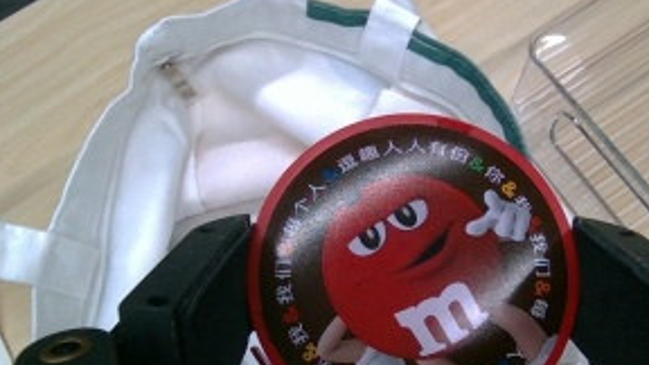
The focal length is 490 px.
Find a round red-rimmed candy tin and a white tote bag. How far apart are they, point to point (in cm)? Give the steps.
Round red-rimmed candy tin: at (413, 255), depth ≈ 8.1 cm
White tote bag: at (260, 73), depth ≈ 27.5 cm
Offset in the image plane ≈ 12.4 cm
Depth offset = 27.5 − 8.1 = 19.4 cm
Distance = √(offset in the image plane² + depth offset²) = √(12.4² + 19.4²) = 23.0 cm
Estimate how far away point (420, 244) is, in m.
0.082
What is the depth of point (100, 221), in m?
0.237
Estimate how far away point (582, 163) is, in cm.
30.1
